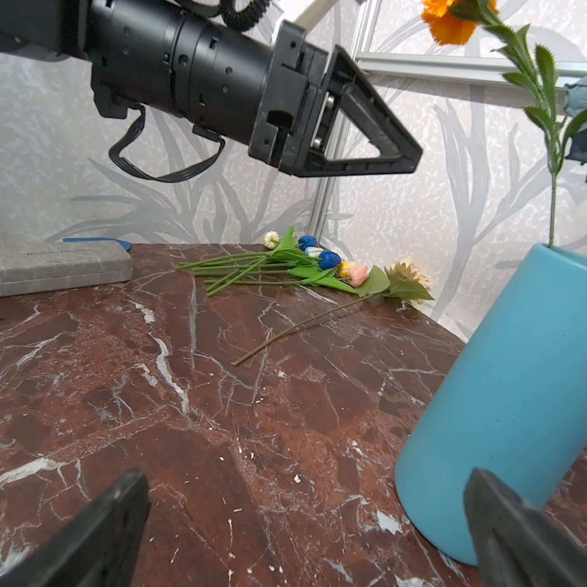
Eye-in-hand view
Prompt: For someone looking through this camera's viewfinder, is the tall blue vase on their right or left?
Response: right

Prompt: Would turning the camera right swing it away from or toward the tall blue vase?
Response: toward

